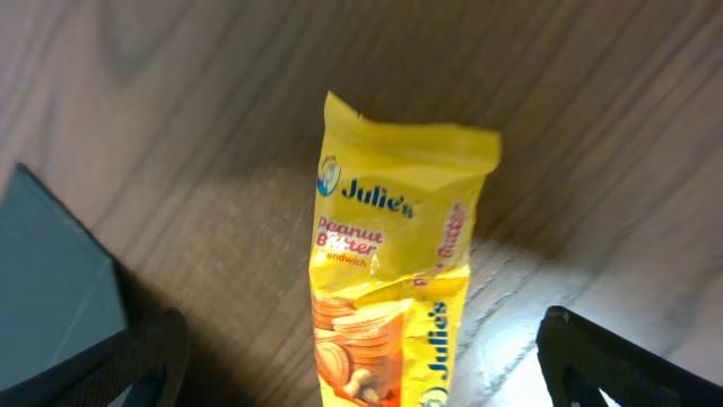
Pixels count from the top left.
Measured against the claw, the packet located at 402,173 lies right.
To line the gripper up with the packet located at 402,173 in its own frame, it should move 0.013 m to the right and 0.034 m up.
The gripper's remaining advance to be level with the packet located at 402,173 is 1 inch.
